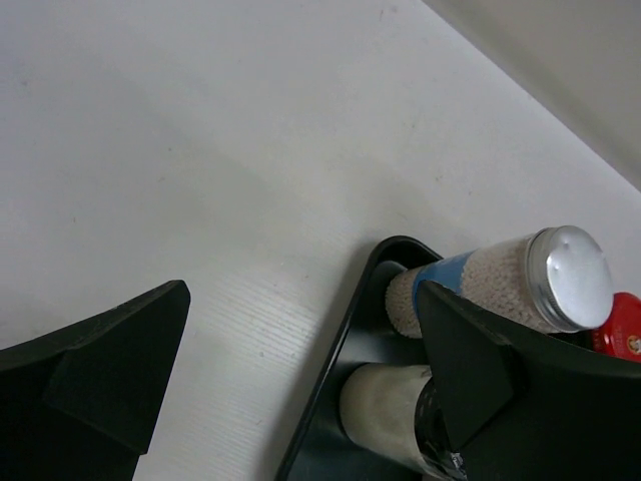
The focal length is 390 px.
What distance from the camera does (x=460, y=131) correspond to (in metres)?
0.427

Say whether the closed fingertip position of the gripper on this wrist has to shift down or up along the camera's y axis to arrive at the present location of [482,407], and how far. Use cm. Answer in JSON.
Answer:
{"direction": "down", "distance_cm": 2.2}

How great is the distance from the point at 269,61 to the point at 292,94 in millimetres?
35

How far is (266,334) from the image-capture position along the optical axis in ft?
0.935

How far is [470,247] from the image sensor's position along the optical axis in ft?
1.285

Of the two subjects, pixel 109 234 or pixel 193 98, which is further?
pixel 193 98

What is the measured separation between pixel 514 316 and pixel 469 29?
412 millimetres

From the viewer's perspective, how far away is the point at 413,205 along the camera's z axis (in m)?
0.373

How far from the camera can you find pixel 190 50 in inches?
12.36

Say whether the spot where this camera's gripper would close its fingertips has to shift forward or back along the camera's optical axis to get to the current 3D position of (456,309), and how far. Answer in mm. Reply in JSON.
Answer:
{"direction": "back", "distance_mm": 39}

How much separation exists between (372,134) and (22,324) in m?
0.310

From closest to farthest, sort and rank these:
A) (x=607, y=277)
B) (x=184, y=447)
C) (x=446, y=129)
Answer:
(x=607, y=277), (x=184, y=447), (x=446, y=129)

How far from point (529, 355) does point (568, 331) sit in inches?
6.61

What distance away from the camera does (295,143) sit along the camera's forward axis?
33.4 cm

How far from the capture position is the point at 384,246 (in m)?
0.317

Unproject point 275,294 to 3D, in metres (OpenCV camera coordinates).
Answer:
(-0.028, 0.036, 0.295)

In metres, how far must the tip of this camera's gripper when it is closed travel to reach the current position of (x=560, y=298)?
0.144

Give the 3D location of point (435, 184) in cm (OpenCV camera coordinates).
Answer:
(12.3, -6.1, 39.1)

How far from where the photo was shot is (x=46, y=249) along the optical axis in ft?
0.789

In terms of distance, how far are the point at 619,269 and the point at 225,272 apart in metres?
0.501

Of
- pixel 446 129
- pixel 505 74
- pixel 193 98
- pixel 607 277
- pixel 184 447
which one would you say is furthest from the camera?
pixel 505 74

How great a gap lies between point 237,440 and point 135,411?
0.571ft

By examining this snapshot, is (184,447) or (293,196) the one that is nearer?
(184,447)

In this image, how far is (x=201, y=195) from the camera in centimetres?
28.9

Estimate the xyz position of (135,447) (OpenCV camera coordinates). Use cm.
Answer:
(-4.9, 5.6, 10.8)

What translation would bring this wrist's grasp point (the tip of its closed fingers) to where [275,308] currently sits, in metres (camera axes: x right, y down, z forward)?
(-0.023, 0.030, 0.143)

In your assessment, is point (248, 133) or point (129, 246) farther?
point (248, 133)
